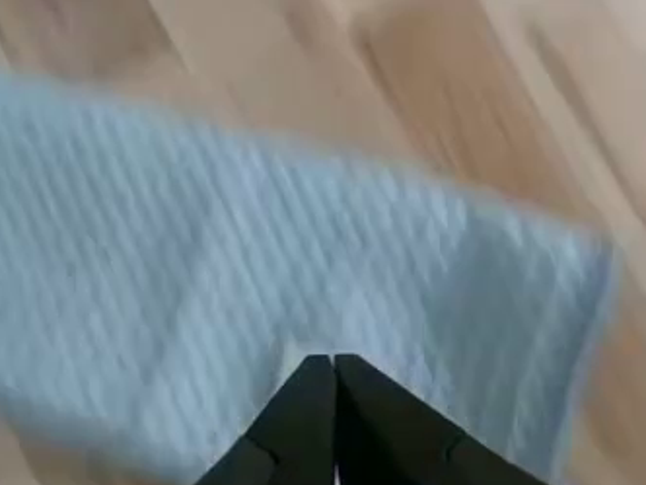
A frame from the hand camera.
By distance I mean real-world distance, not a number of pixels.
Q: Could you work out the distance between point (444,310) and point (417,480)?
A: Approximately 10.8 centimetres.
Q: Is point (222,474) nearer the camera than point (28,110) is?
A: Yes.
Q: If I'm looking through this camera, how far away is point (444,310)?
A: Approximately 16.9 centimetres.
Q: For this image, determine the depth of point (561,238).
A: Approximately 17.5 centimetres.
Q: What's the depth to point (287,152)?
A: Approximately 17.4 centimetres.
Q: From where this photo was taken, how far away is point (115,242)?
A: Approximately 16.6 centimetres.
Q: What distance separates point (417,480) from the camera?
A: Approximately 6.4 centimetres.
